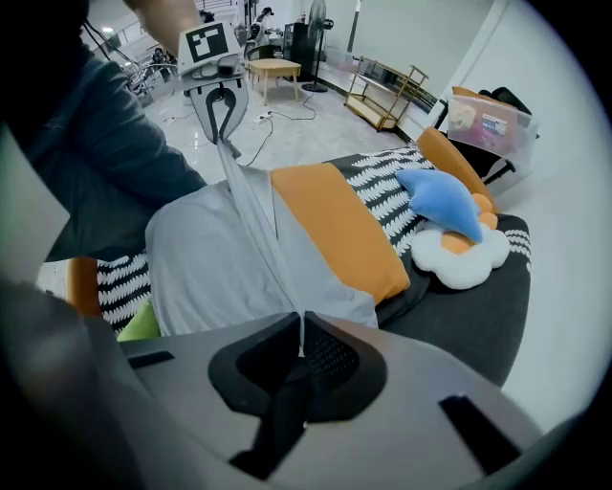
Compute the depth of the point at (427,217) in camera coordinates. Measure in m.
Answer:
About 0.371 m.
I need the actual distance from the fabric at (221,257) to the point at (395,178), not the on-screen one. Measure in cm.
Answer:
About 63.7 cm.
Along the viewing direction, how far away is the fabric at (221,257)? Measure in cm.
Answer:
About 20.4 cm.
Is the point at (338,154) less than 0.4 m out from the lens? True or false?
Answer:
False.
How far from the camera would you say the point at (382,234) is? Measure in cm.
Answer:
About 31.2 cm.
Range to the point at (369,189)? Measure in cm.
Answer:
About 45.2 cm.
